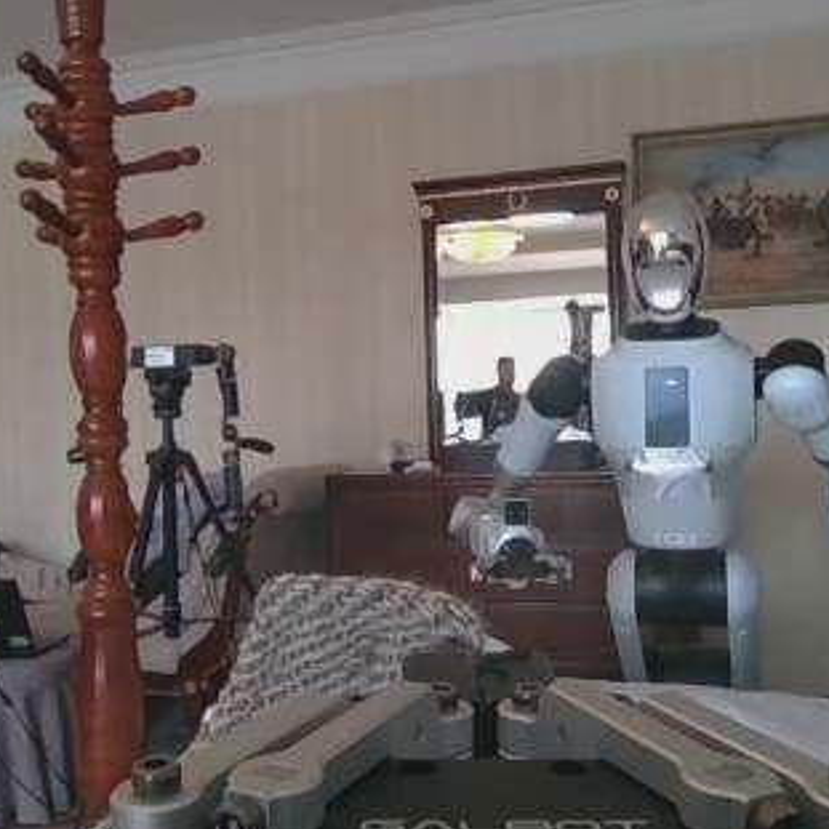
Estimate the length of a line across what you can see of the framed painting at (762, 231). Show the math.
Physical size ~ 58.8 cm
Edge pixels: (756, 124), (766, 302)
Apparent size = sqrt((766 - 756)**2 + (302 - 124)**2) = 178 px
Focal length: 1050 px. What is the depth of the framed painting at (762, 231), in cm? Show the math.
Distance = focal length * physical size / apparent size = 1050 * 58.8 / 178 = 346.9 cm
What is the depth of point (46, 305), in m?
4.253
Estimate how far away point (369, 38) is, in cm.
382.4
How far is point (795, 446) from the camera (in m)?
3.426
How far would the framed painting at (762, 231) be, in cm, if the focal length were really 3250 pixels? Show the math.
Distance = focal length * physical size / apparent size = 3250 * 58.8 / 178 = 1073.6 cm
